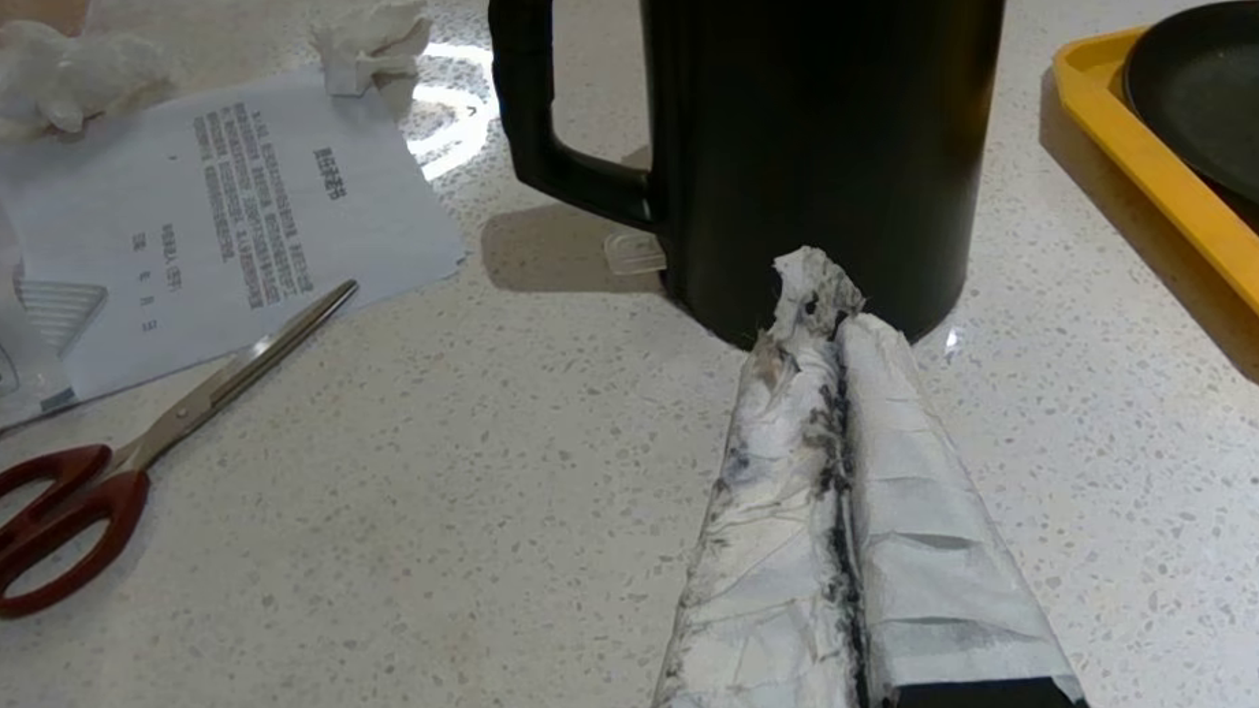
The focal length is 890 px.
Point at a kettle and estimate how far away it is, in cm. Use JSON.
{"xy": [814, 97], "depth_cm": 28.2}
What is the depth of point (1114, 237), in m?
0.42
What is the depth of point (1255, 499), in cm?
32.8
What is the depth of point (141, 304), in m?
0.40
